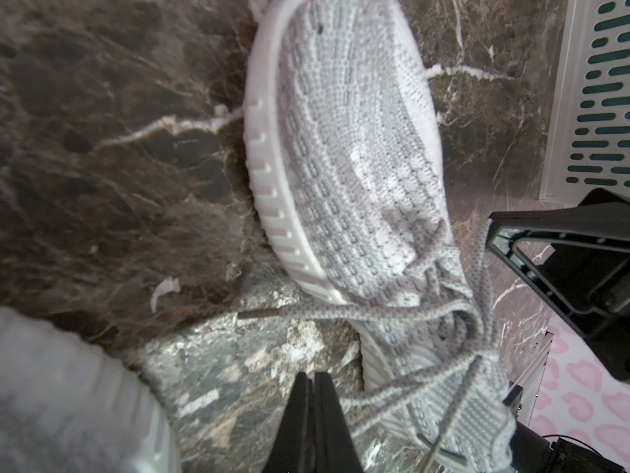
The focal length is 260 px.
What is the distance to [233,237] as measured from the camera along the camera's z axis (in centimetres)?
10.3

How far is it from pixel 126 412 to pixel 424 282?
0.11m

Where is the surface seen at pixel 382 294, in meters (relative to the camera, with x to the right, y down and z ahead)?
(0.027, 0.022, 0.107)

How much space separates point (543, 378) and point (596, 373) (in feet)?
0.36

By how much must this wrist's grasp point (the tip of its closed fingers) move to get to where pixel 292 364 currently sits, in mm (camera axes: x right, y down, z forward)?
(-11, 12, 41)

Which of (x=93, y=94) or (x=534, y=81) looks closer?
(x=93, y=94)

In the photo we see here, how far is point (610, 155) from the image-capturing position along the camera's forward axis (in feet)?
0.85

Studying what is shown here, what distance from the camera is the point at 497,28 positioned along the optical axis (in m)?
0.18

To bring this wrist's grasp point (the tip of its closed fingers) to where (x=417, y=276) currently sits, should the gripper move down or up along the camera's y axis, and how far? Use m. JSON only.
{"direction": "up", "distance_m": 0.035}

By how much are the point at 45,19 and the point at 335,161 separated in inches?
3.15

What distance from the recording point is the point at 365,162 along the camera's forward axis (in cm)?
9.6

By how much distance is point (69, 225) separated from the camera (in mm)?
73

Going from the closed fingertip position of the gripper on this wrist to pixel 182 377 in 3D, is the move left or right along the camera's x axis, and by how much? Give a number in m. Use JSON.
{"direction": "left", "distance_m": 0.051}

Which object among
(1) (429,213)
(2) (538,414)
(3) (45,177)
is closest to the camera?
(3) (45,177)

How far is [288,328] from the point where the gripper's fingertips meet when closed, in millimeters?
37

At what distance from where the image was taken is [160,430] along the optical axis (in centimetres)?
8.8

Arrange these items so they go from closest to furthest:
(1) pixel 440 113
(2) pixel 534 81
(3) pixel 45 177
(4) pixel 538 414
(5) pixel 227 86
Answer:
(3) pixel 45 177 < (5) pixel 227 86 < (1) pixel 440 113 < (2) pixel 534 81 < (4) pixel 538 414

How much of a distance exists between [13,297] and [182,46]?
8.1 centimetres

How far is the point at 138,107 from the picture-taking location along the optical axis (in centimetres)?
7.7

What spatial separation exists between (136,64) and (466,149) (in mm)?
201

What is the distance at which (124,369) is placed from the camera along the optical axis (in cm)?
8.5

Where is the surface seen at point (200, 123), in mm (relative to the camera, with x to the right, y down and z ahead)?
(-38, -35, 87)

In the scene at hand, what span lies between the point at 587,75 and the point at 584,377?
2.195 ft

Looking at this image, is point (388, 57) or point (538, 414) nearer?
point (388, 57)

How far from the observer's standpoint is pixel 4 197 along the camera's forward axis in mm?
65

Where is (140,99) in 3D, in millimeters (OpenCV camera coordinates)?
(-51, -38, 77)

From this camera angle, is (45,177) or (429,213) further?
(429,213)
